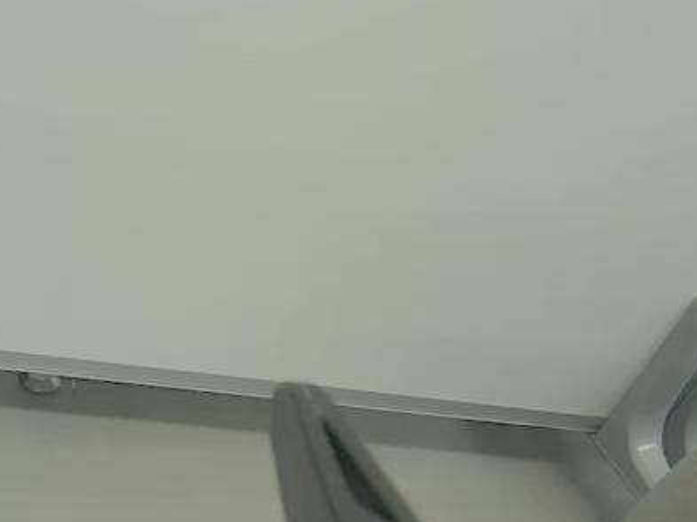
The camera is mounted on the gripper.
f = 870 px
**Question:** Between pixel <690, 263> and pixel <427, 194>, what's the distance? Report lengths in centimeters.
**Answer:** 26.6

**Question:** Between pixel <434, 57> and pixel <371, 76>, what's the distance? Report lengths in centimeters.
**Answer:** 4.5

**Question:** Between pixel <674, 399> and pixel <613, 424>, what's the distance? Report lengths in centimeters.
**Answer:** 5.7

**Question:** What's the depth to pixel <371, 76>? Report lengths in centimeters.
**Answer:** 65.5

